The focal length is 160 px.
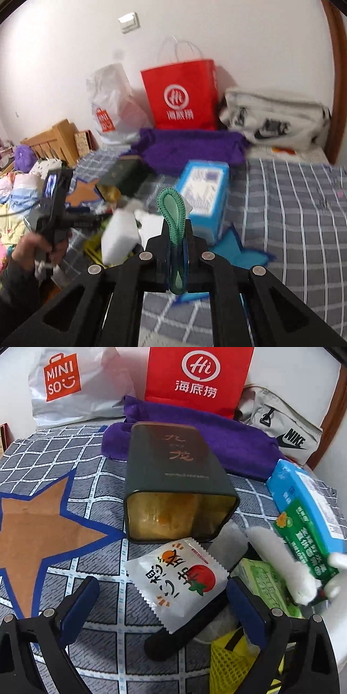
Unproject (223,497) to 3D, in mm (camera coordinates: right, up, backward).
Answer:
(32, 16, -104)

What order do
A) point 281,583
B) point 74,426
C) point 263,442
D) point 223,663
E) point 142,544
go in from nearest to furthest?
1. point 223,663
2. point 281,583
3. point 142,544
4. point 74,426
5. point 263,442

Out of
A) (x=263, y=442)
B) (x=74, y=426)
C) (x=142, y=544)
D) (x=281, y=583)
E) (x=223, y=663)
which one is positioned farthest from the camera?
(x=263, y=442)

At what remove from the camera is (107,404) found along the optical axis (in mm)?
255

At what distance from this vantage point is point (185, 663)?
3.28 inches

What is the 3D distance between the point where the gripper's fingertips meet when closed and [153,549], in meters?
0.024

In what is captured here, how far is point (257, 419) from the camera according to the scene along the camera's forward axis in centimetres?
34.0

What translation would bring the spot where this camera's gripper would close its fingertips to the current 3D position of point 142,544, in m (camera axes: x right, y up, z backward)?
(-0.018, 0.024, -0.009)

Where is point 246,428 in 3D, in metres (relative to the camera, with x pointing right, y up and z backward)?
(0.190, 0.239, -0.344)

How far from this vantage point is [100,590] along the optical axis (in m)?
0.105

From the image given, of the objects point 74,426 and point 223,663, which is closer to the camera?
point 223,663

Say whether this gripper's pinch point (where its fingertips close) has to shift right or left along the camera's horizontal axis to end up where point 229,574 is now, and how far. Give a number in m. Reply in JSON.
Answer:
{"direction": "right", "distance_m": 0.053}

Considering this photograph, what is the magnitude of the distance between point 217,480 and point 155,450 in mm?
51

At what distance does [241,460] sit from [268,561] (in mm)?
152

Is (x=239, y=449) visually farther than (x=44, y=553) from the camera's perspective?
Yes

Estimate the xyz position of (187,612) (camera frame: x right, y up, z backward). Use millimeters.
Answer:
(10, -62, -99)

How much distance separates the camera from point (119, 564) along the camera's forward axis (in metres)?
0.122

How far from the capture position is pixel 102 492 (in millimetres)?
157

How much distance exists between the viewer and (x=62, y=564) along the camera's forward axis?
10.9cm

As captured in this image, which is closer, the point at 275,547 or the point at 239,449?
the point at 275,547

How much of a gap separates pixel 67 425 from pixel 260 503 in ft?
1.286

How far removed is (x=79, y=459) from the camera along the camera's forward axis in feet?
0.633

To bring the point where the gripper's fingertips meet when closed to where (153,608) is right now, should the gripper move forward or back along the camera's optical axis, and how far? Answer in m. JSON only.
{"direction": "back", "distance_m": 0.026}

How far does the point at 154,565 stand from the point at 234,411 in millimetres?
454

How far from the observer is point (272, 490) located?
222 millimetres

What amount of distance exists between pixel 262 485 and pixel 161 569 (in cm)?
21.6
